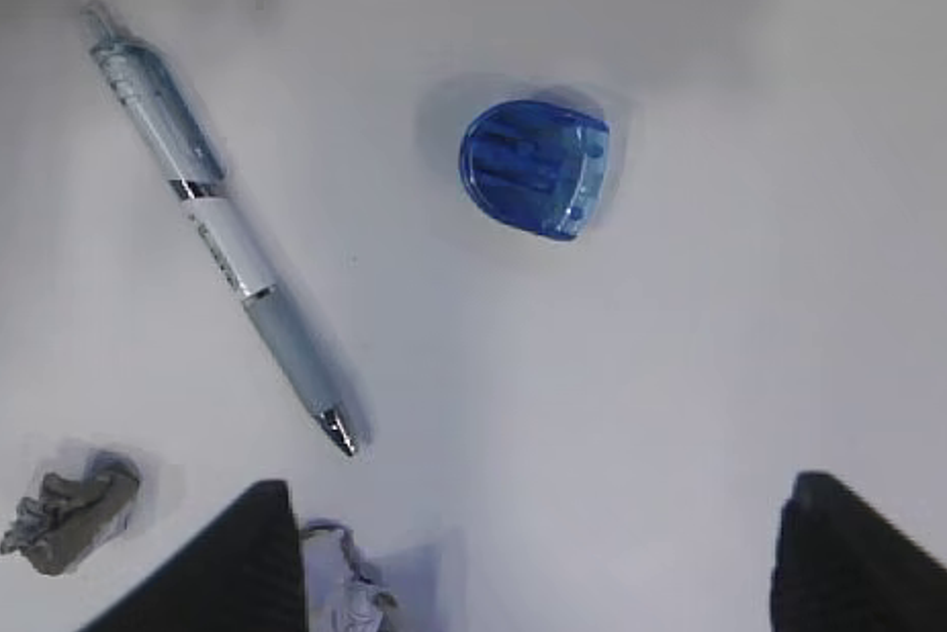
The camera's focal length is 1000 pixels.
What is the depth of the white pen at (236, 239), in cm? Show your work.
Actual size ≈ 14.4 cm
Edges: (93, 2), (349, 426)
Size in the image = √((349 - 93)² + (426 - 2)²) = 495 px
Depth = focal length · actual size / size in the image = 1000 · 14.4 / 495 = 29.1 cm
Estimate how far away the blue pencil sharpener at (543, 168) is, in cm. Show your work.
Actual size ≈ 4.2 cm
Edges: (463, 141), (603, 188)
Size in the image = √((603 - 463)² + (188 - 141)²) = 148 px
Depth = focal length · actual size / size in the image = 1000 · 4.2 / 148 = 28.4 cm
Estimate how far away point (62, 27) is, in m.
0.295
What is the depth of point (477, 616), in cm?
31.2
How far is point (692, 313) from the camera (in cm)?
29.9
